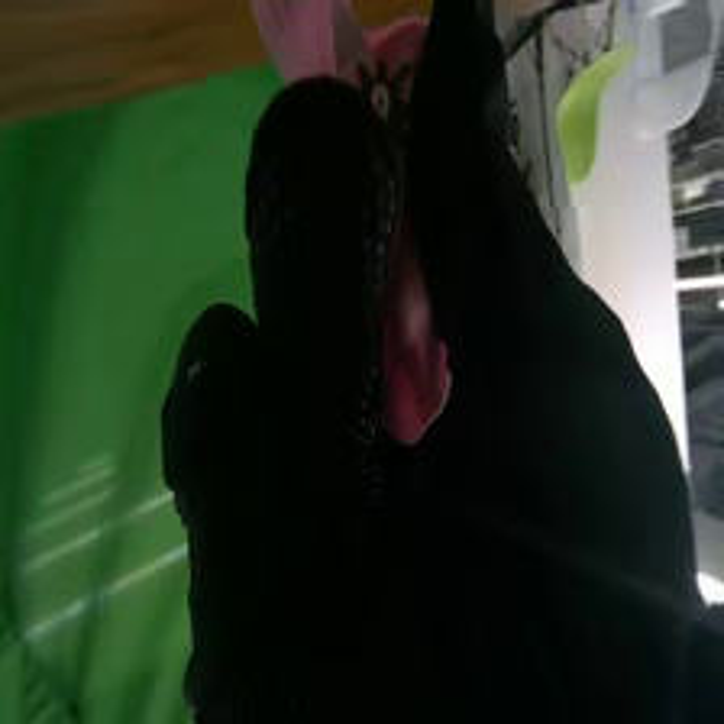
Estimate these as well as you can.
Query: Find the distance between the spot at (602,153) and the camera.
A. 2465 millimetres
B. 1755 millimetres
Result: A
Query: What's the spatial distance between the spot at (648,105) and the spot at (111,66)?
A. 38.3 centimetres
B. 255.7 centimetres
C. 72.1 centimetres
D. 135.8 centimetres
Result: B
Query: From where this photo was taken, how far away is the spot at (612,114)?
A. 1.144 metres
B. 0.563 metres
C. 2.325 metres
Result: C
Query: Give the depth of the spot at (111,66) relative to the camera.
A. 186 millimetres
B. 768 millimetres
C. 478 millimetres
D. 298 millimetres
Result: D
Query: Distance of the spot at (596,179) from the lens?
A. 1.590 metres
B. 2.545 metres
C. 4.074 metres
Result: B
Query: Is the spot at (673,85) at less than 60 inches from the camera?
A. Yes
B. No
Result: B
